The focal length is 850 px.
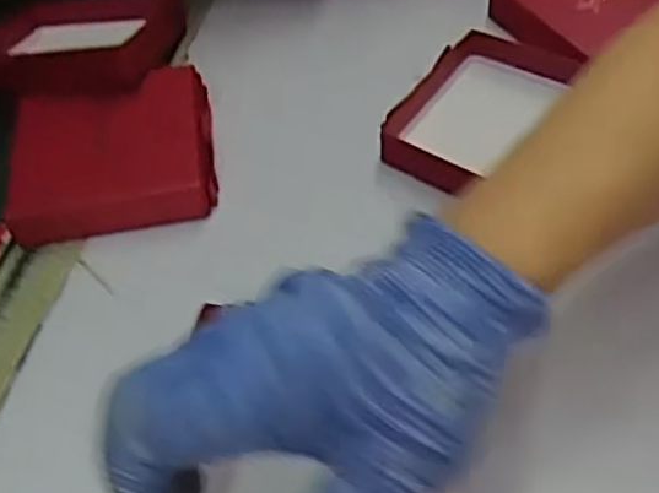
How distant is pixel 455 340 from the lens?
8.99 inches

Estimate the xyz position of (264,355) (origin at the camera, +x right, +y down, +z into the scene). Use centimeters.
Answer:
(-1.7, 2.9, 22.5)

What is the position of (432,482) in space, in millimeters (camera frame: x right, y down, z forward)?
(27, 61, 219)

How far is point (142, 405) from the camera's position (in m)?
0.224

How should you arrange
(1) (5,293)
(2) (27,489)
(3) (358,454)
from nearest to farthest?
1. (3) (358,454)
2. (2) (27,489)
3. (1) (5,293)

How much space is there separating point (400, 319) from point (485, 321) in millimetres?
24

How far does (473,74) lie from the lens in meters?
0.437

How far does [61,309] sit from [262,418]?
19.2 centimetres

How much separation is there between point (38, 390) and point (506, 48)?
28.1cm

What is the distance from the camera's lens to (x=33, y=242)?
1.294ft

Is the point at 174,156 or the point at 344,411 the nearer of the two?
the point at 344,411

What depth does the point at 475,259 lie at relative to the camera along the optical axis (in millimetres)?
236

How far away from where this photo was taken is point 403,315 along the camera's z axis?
22.8cm

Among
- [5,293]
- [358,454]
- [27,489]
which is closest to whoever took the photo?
[358,454]

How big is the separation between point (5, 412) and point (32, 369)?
0.84 inches

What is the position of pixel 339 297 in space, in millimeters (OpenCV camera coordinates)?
(3, 14, 236)

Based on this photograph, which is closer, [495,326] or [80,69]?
[495,326]

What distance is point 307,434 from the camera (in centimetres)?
21.8

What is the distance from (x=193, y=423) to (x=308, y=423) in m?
0.029

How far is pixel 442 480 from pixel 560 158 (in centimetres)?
11.1

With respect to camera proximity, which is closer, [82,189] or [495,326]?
[495,326]

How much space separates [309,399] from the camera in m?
0.218

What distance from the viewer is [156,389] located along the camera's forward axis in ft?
0.747
